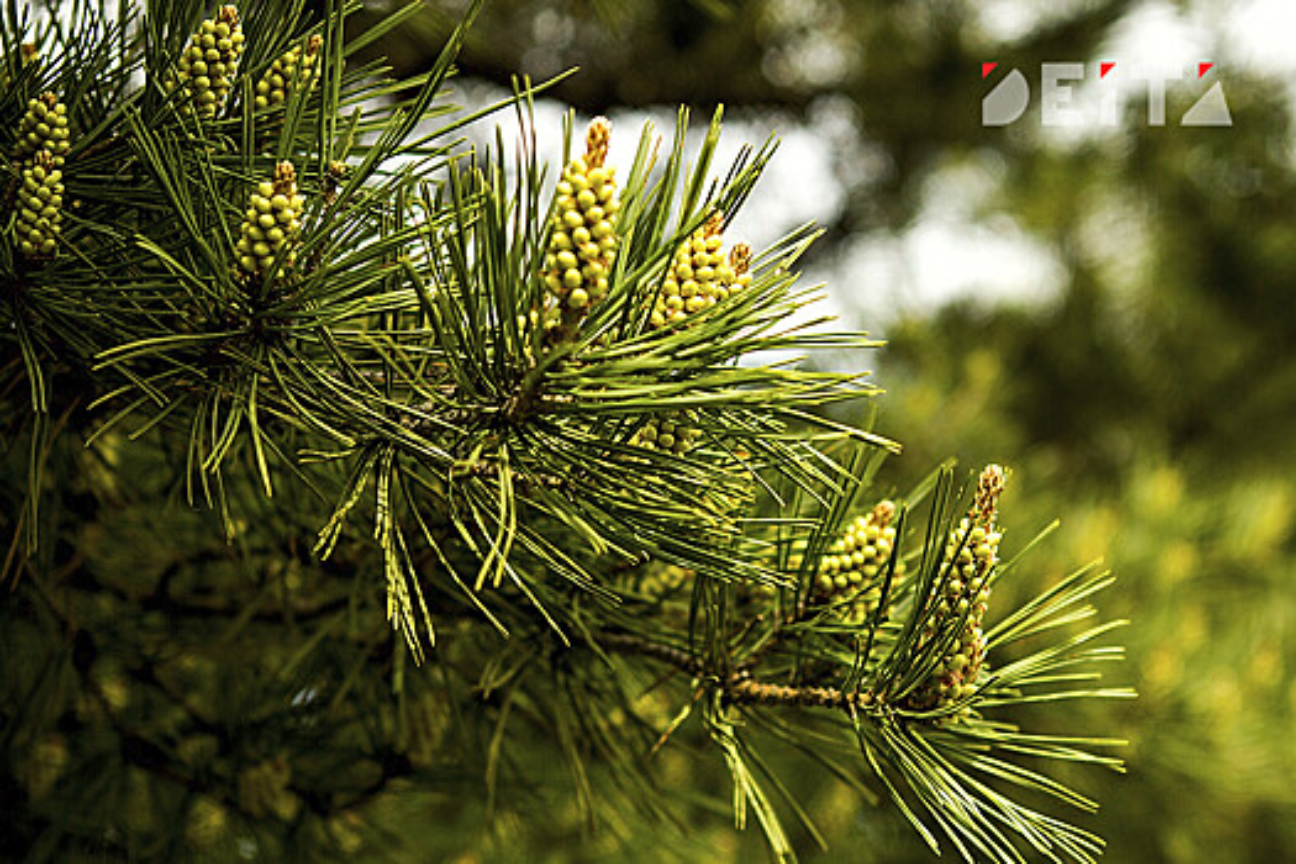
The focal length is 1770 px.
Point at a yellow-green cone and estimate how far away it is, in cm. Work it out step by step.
Pixel: (963, 598)
Opposite edges: (941, 707), (993, 465)
Apparent size = √((993 - 941)² + (707 - 465)²) = 248 px
Real size ≈ 5.8 cm
Depth = focal length · real size / apparent size = 1770 · 5.8 / 248 = 41.4 cm
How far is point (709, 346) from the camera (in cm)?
38.1
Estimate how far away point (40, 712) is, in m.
0.526
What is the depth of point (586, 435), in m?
0.393
